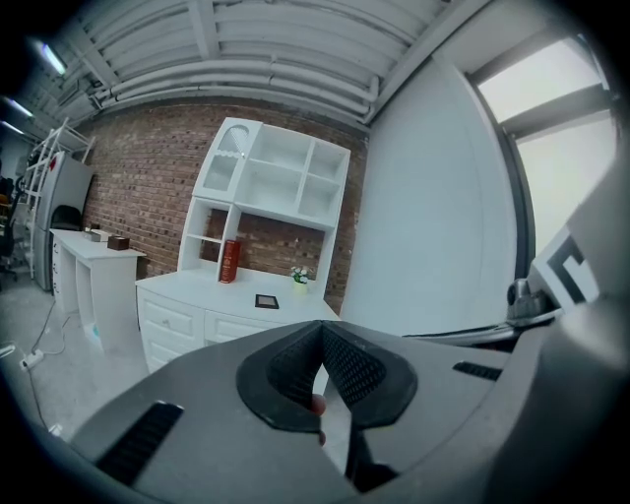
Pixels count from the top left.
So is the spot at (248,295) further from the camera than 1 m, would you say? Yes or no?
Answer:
No.
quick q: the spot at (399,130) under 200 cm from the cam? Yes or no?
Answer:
Yes.
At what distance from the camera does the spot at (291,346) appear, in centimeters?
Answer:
Approximately 6.8 cm.
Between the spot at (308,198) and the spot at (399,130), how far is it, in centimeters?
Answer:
My estimate is 97.1 cm.
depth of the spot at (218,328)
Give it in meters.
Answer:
I'd estimate 0.503 m.
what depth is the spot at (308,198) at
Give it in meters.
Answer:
1.197 m or so.
